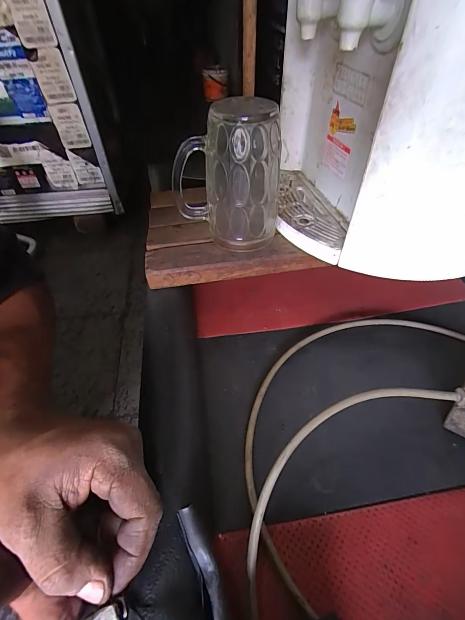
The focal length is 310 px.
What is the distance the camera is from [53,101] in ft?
2.709

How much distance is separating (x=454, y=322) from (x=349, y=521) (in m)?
0.254

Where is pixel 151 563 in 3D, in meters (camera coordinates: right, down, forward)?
(-0.048, 0.152, 0.183)

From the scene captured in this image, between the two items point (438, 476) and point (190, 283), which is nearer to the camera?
point (438, 476)

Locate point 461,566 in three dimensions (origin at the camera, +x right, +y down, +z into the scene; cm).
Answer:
(15.7, 17.6, 21.0)

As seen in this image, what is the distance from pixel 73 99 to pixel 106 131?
33.0 centimetres

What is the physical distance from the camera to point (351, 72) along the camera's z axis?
29.5 cm

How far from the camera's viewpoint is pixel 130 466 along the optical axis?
0.572 ft

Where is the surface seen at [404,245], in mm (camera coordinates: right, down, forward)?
(157, -58, 286)

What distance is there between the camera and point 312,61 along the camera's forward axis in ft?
1.155

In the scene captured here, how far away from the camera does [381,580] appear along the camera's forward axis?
0.206m

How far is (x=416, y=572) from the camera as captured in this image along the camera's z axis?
20.9 centimetres

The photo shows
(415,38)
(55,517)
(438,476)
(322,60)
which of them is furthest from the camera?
(322,60)

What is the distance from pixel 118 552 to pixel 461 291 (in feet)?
1.414

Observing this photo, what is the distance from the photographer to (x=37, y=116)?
0.850m

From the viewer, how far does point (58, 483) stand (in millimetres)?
164

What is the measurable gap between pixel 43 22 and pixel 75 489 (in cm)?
98.8

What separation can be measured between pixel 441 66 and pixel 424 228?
115 millimetres

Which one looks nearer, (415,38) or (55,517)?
(55,517)

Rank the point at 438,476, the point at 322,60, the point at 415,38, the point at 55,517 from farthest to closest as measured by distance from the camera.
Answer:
the point at 322,60 > the point at 438,476 > the point at 415,38 > the point at 55,517

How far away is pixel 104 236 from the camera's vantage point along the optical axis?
1.057 m

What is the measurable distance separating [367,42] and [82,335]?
0.763 metres

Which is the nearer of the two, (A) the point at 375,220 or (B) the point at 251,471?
(B) the point at 251,471
